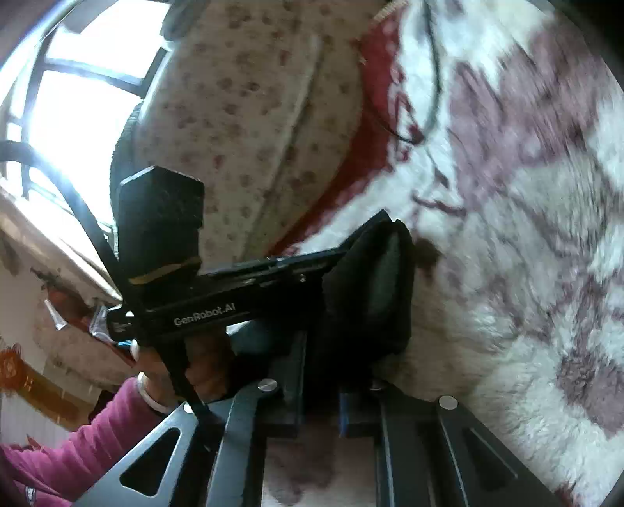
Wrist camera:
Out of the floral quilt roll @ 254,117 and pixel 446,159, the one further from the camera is the floral quilt roll @ 254,117.
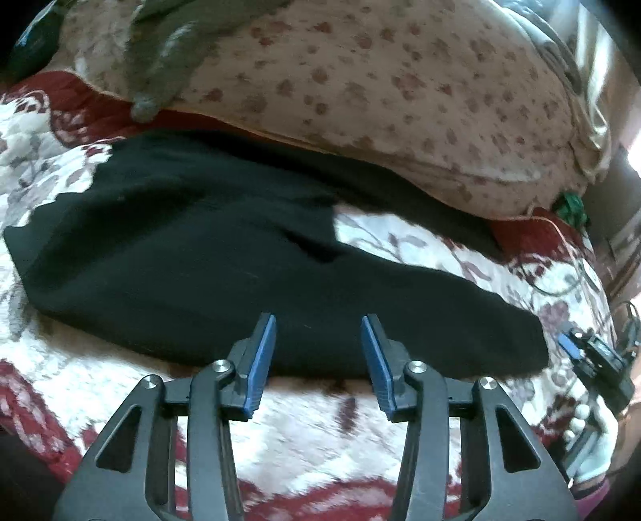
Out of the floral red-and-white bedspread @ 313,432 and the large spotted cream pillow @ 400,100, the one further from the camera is the large spotted cream pillow.
